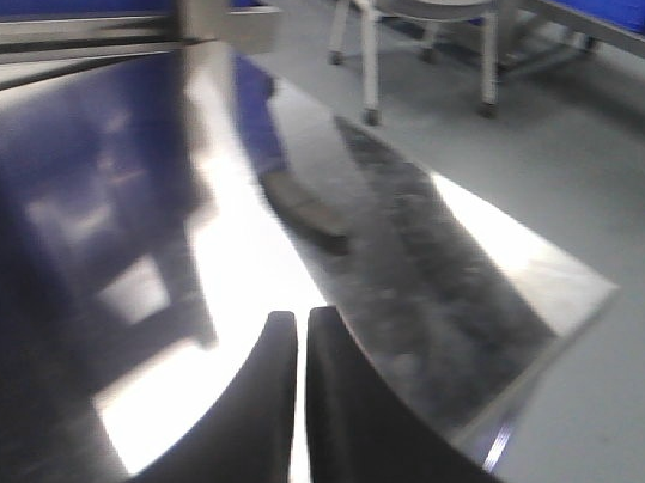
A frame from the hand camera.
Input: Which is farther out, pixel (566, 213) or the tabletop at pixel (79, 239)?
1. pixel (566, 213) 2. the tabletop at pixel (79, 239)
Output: 1
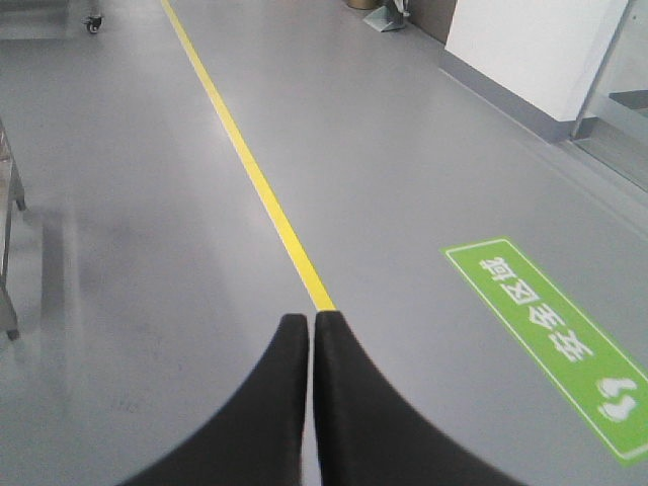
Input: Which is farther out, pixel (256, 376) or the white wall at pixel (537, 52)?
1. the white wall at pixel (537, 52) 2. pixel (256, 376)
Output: 1
